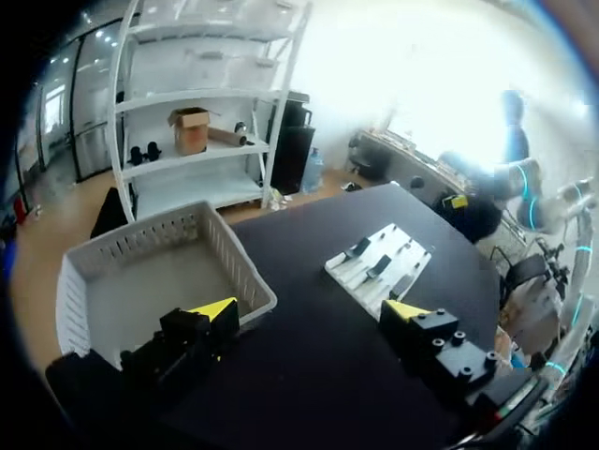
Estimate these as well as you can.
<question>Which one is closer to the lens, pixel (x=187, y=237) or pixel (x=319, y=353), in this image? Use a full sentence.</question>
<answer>Of pixel (x=187, y=237) and pixel (x=319, y=353), the one in front from the camera's view is pixel (x=319, y=353).</answer>
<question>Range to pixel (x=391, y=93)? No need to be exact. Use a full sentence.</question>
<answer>In this image, the depth of pixel (x=391, y=93) is roughly 219 cm.</answer>
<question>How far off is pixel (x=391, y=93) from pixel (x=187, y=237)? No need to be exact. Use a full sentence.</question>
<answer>The direct distance between pixel (x=187, y=237) and pixel (x=391, y=93) works out to 309 cm.</answer>
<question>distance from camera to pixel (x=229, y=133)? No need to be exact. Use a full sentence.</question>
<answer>The scene depth at pixel (x=229, y=133) is 120 cm.</answer>
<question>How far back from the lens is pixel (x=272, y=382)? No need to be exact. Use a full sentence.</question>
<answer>The camera is separated from pixel (x=272, y=382) by 20 cm.</answer>
